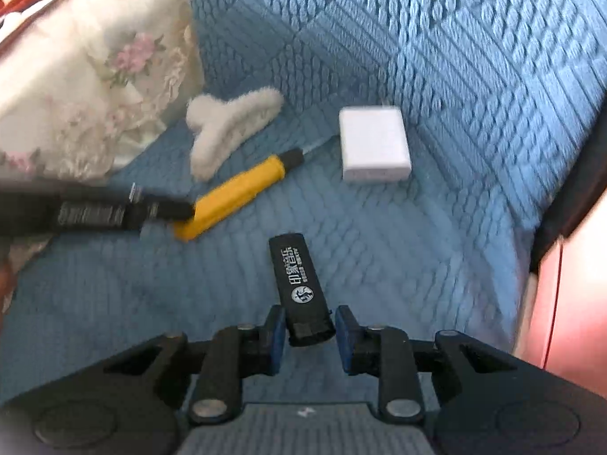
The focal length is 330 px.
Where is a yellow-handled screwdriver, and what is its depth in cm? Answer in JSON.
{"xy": [240, 190], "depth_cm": 23.8}
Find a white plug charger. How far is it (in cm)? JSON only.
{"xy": [373, 145], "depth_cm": 23.4}
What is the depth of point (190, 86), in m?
0.315
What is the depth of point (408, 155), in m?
0.231
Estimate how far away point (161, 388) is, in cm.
6.2
